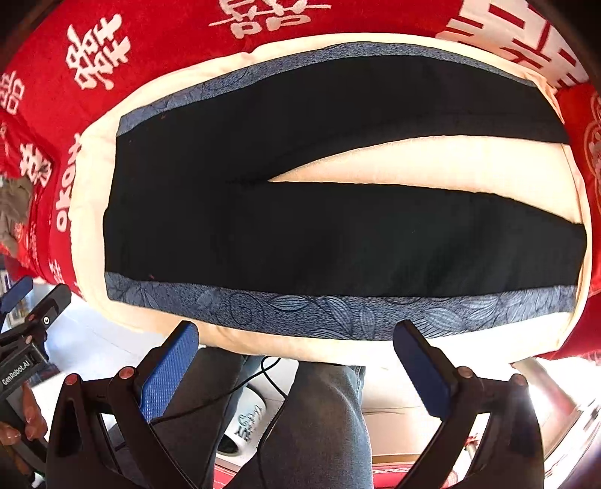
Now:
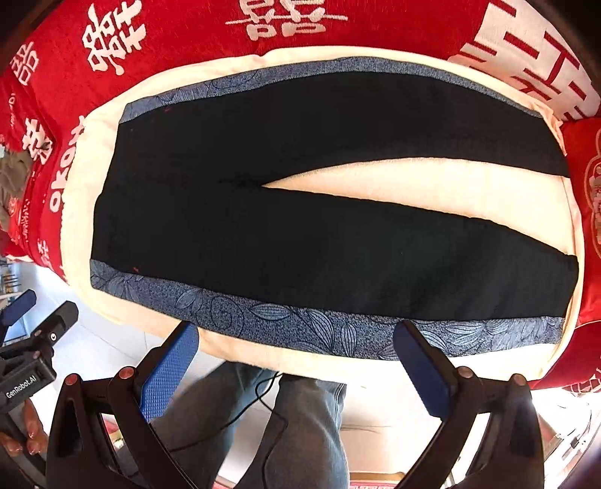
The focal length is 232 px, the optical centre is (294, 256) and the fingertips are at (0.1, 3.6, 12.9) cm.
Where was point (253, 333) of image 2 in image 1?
[274, 325]
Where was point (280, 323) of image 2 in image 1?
[299, 313]
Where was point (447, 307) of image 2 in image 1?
[460, 283]
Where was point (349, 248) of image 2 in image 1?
[359, 234]
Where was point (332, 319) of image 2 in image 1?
[349, 304]
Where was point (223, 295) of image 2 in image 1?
[241, 292]
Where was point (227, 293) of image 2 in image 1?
[245, 289]
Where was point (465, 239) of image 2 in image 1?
[472, 215]
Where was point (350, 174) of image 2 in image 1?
[353, 160]
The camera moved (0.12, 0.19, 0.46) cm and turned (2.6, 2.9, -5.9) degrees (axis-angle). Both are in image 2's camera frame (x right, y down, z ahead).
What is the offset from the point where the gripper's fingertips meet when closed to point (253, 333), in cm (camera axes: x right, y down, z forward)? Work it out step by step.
Same point in image 1: (274, 325)
Lens distortion: small
Without the rotation = (274, 325) rotated by (-2.6, -2.9, 5.9) degrees = (254, 334)
Shift in x = 254 - 253 = 1 px, too small to triangulate
Depth by eye: about 26.0 cm
Right of the camera: about -4.9 cm
Down from the camera: about 9.0 cm
From the fingertips = (right, down, depth) - fingertips = (-4.9, 9.0, 26.0) - (0.1, 3.6, 12.9) = (-5.0, 5.4, 13.1) cm
Between the fingers? no
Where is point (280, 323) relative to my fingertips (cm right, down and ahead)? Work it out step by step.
Same point in image 1: (299, 313)
Lens distortion: small
Without the rotation = (299, 313) rotated by (-2.6, -2.9, 5.9) degrees = (281, 324)
Shift in x = 281 - 280 = 1 px, too small to triangulate
Depth by eye: about 25.0 cm
Right of the camera: about -1.7 cm
Down from the camera: about 7.5 cm
From the fingertips = (right, down, depth) - fingertips = (-1.7, 7.5, 25.0) - (0.1, 3.6, 12.9) = (-1.8, 3.9, 12.1) cm
Between the fingers? no
